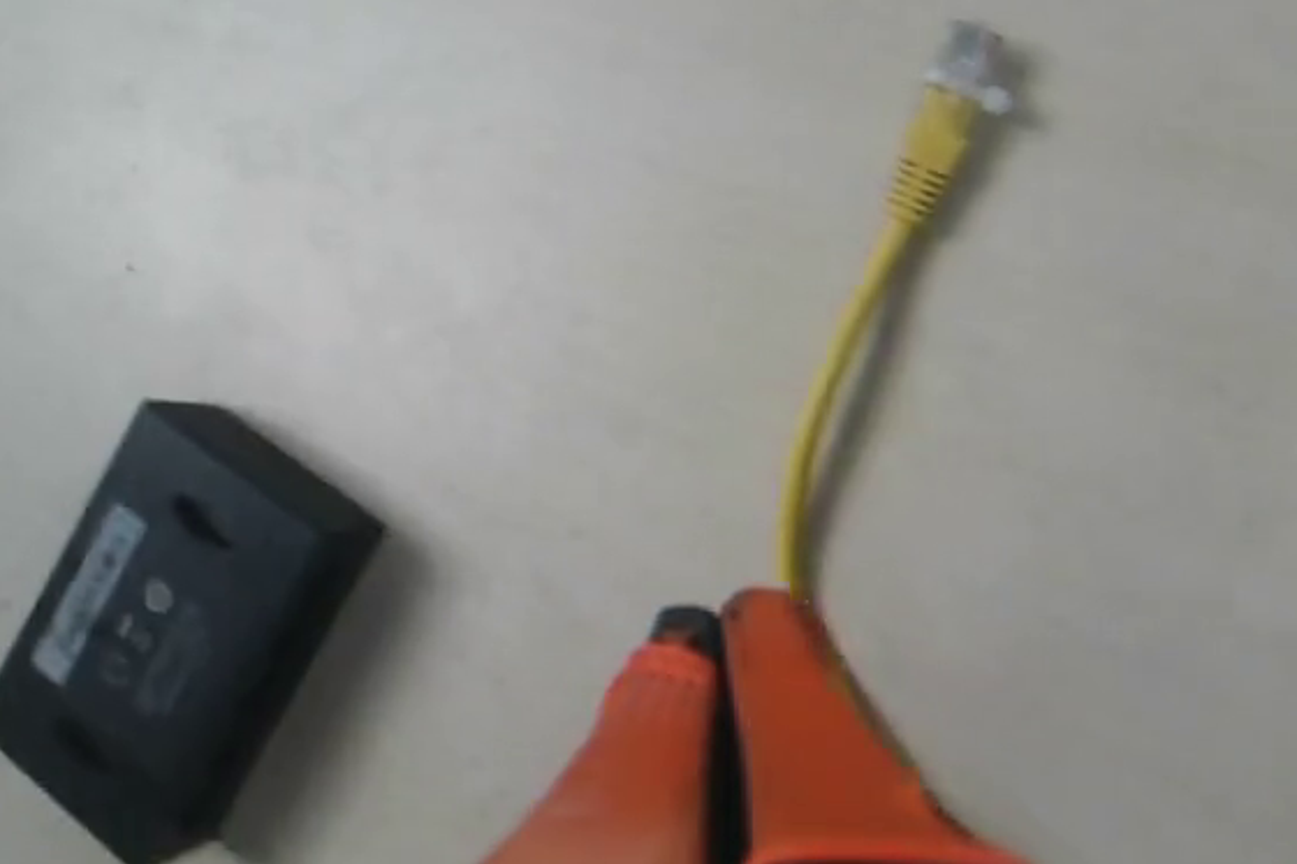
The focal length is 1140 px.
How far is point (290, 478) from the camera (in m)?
0.254
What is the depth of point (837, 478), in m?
0.230
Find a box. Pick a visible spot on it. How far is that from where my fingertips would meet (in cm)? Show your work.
Where the fingertips would meet: pixel (727, 705), depth ≈ 12.0 cm
Box: pixel (167, 624), depth ≈ 24.0 cm
Ahead = object depth - fingertip depth = 24.0 - 12.0 = 12.0 cm
Right of the fingertips ≈ -11.5 cm
Down from the fingertips ≈ 1.6 cm
Straight-line distance = √(ahead² + right² + down²) = √(12.0² + (-11.5)² + 1.6²) = 16.7 cm
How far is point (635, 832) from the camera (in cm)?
7.6
